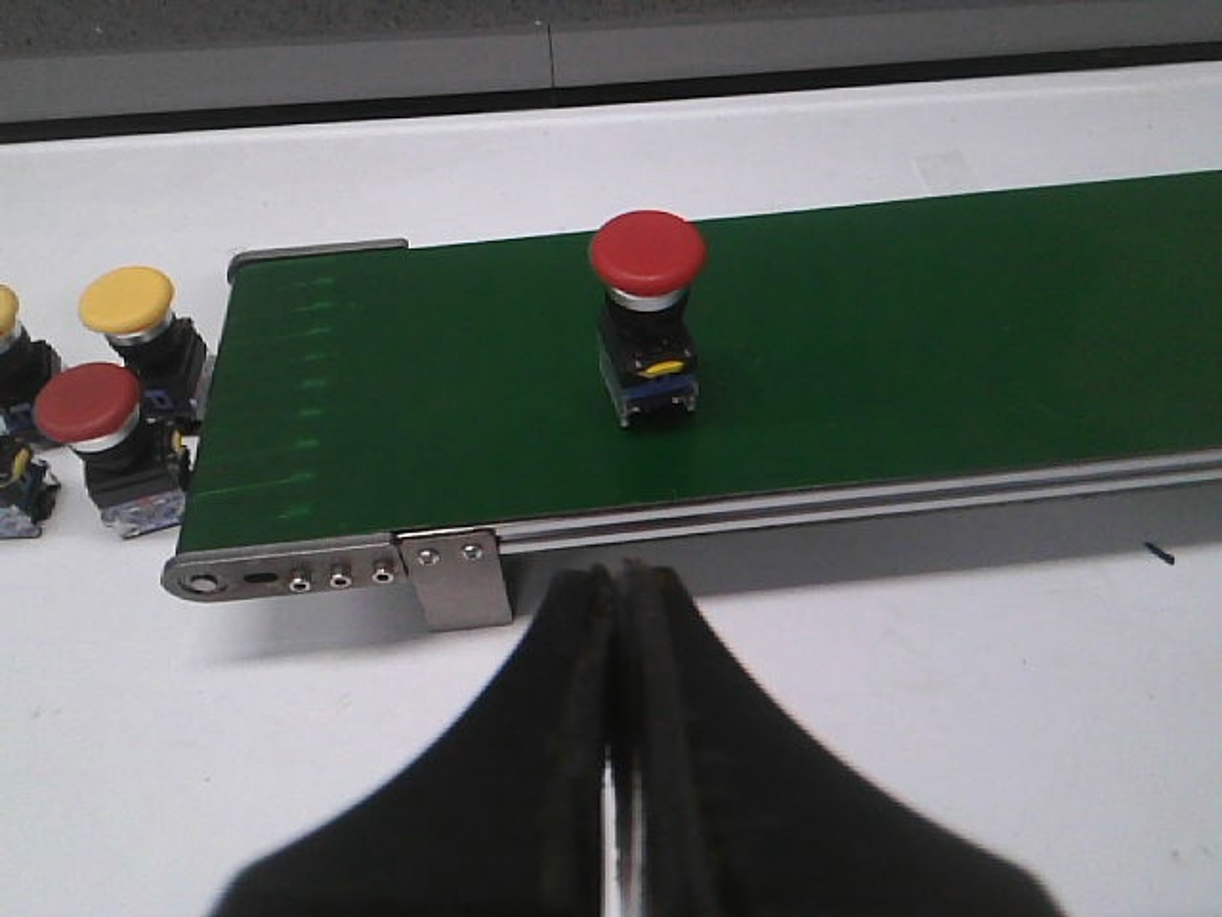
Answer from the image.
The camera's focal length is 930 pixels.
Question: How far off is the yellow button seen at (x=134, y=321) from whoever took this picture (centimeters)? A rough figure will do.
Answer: ~39 centimeters

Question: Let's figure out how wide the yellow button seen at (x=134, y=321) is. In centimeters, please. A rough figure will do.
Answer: ~4 centimeters

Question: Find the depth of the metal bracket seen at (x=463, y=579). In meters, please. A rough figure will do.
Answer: ~0.35 meters

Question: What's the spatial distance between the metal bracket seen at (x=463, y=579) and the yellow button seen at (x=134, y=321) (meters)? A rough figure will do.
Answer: ~0.18 meters

